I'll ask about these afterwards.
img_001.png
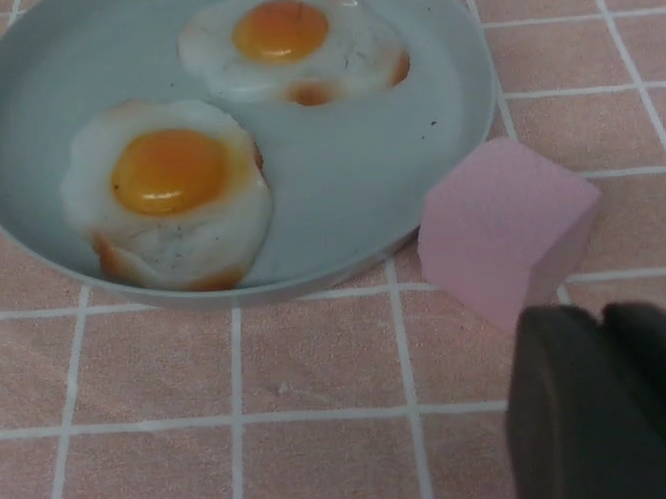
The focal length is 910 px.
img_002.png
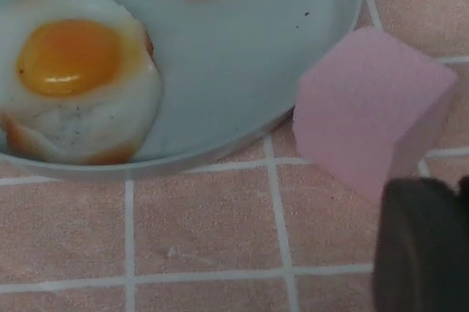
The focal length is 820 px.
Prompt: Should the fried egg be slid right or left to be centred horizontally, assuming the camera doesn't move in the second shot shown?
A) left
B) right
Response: B

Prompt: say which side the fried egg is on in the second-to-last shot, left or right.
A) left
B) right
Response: A

